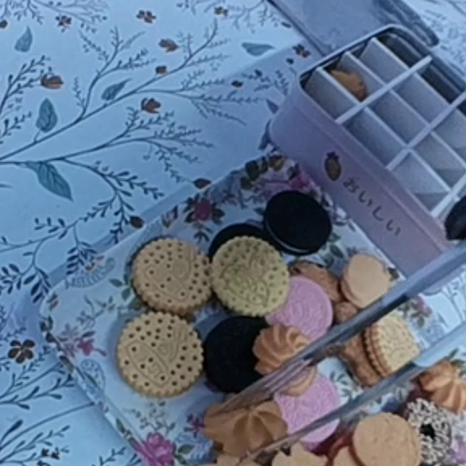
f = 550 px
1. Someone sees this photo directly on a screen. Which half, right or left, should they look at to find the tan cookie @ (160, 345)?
left
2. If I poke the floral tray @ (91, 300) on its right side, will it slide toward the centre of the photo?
no
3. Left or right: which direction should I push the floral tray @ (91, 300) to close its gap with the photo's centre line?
right
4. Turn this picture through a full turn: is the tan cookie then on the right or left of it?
left
